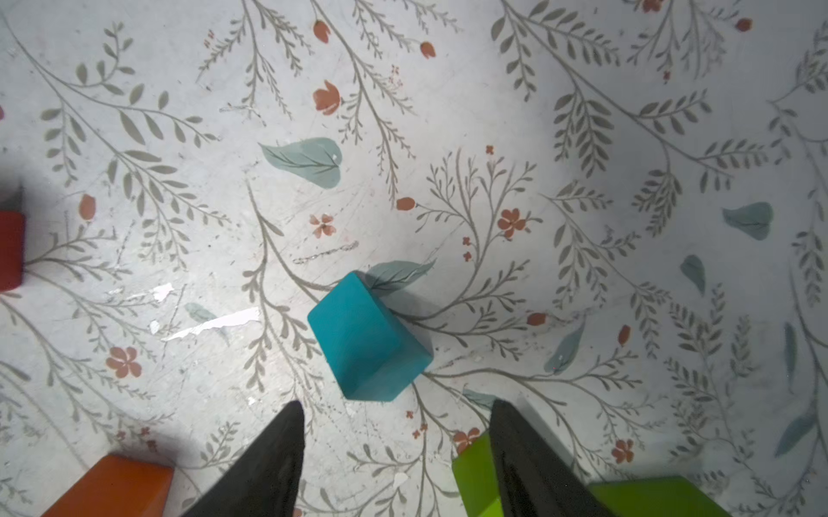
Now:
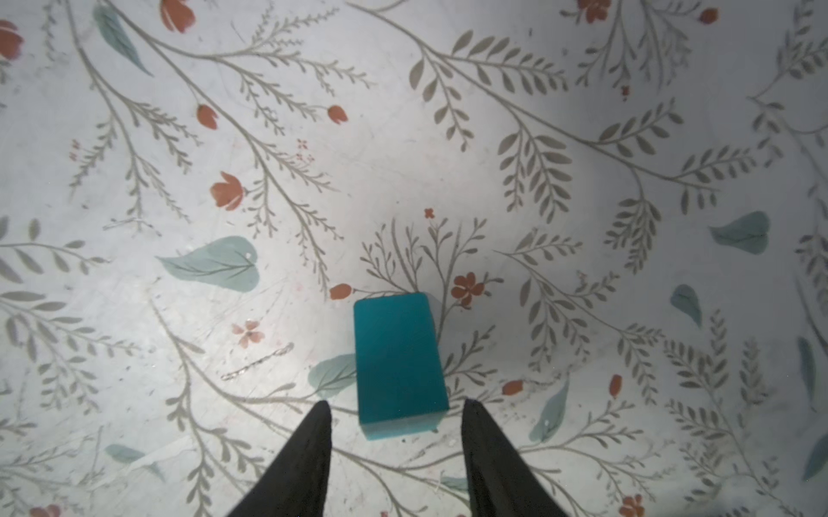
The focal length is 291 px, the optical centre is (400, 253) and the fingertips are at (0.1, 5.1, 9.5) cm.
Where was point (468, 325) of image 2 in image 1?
[508, 255]
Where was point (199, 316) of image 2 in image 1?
[284, 203]
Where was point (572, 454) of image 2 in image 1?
[578, 391]
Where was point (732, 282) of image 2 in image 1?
[734, 261]
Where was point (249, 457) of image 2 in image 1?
[304, 337]
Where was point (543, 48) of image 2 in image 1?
[604, 26]
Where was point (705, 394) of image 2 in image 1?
[699, 358]
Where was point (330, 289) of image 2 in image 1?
[397, 200]
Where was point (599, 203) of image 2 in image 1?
[632, 169]
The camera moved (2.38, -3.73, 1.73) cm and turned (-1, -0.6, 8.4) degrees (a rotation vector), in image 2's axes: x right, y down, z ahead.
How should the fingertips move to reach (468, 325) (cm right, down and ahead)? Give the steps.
In image 1: (508, 255)
Lens distortion: small
With the camera's turn undone = (508, 255) rotated by (1, 0.6, -8.4) degrees = (510, 234)
Parallax in y = 234 - 325 = -91 px
Pixels from centre = 234 - 253 = -19 px
Depth = (focal length * move down - pixels from centre * move ahead) / parallax = (291 * (-3.73) - (-19) * 1.73) / (-91) = (-1085.43 - (-32.87)) / (-91) = -1052.56 / (-91) = 11.6 cm
Right of the camera ≈ 2.7 cm
Down from the camera ≈ 2.7 cm
Offset = (right, down, depth) - fingertips = (2.7, 2.7, 11.6) - (0.1, 5.1, 9.5) = (2.6, -2.4, 2.1) cm
Would the fingertips close on that exact spot? no
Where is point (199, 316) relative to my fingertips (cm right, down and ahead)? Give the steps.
In image 1: (284, 203)
Lens distortion: small
With the camera's turn undone = (284, 203) rotated by (1, 0.6, -8.4) degrees = (281, 215)
Parallax in y = 215 - 316 = -101 px
Pixels from centre = 215 - 253 = -38 px
Depth = (focal length * move down - pixels from centre * move ahead) / parallax = (291 * (-3.73) - (-38) * 1.73) / (-101) = (-1085.43 - (-65.74)) / (-101) = -1019.69 / (-101) = 10.1 cm
Right of the camera = (x - centre x) * depth / focal length = (199 - 400) * 10.1 / 291 = -7.0 cm
Down from the camera = (y - centre y) * depth / focal length = (316 - 253) * 10.1 / 291 = 2.2 cm
Offset = (right, down, depth) - fingertips = (-7.0, 2.2, 10.1) - (0.1, 5.1, 9.5) = (-7.1, -2.9, 0.6) cm
Would the fingertips close on that exact spot? no
